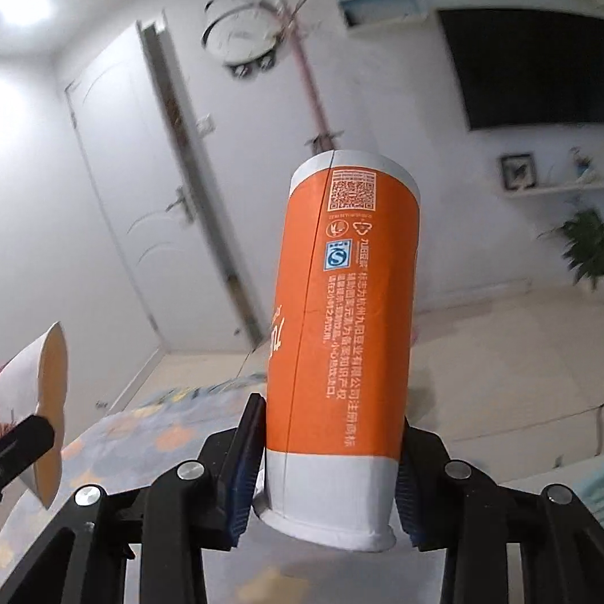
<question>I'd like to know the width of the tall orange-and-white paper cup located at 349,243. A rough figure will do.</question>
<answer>4 cm wide.</answer>
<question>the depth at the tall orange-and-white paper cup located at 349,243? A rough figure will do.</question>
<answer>It's roughly 9 cm from the lens.</answer>
